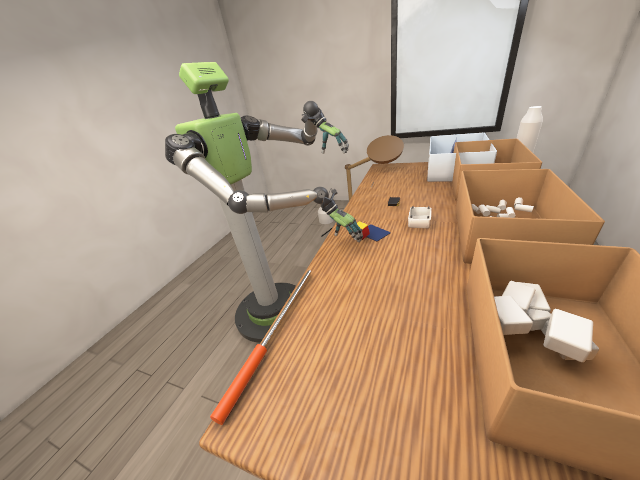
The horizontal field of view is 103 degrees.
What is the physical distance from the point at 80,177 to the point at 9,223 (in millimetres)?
459

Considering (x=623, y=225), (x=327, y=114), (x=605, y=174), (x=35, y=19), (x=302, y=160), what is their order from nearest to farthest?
(x=35, y=19) < (x=623, y=225) < (x=605, y=174) < (x=327, y=114) < (x=302, y=160)

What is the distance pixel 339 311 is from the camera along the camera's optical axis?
853mm

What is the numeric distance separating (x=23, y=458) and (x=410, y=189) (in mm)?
2559

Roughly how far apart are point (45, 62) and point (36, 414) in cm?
210.2

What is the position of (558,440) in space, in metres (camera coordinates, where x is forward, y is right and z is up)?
(0.436, 0.411, -0.345)

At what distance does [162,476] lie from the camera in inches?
45.15

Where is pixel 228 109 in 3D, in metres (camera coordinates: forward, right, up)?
(2.947, -1.065, 1.519)

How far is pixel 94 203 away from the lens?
182.1 centimetres

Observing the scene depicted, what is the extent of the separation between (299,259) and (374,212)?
1.170 m

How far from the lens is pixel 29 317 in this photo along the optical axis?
1558mm

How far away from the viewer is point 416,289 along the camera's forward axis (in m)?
0.887

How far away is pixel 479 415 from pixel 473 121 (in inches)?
101.92

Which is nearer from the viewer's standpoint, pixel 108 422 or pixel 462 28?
pixel 108 422

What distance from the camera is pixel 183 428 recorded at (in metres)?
1.304

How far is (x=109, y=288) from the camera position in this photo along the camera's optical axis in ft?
6.398

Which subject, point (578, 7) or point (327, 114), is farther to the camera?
point (327, 114)

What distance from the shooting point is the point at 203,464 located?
3.815 feet

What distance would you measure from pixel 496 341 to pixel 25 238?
2.355 meters

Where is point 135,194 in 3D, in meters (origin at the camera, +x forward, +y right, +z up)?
(2.073, -1.511, 0.373)

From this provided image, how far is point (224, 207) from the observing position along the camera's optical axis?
4.527 ft

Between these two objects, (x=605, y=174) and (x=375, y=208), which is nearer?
(x=375, y=208)

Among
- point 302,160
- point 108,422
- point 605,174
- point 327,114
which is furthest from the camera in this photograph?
point 302,160
